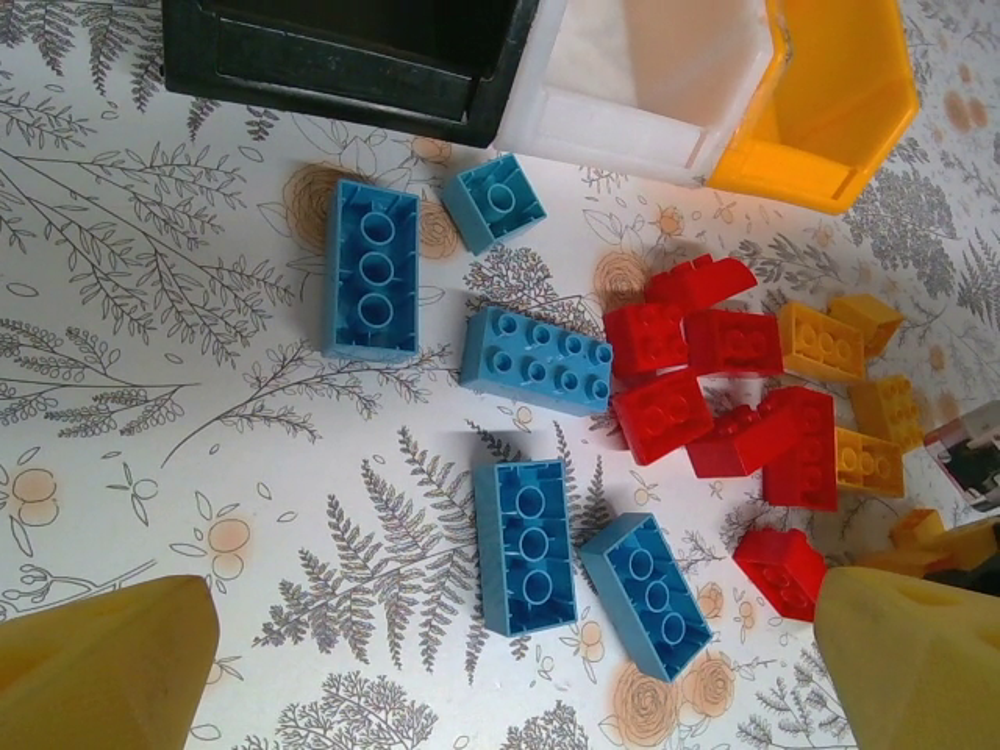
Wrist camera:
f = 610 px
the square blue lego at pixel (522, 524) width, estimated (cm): 3.6
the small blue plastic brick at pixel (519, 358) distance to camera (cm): 25.0
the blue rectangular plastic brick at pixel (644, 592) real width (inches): 1.4
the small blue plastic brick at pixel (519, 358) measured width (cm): 3.3
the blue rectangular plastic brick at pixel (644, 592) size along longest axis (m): 0.067
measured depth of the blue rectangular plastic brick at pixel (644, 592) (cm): 25.6
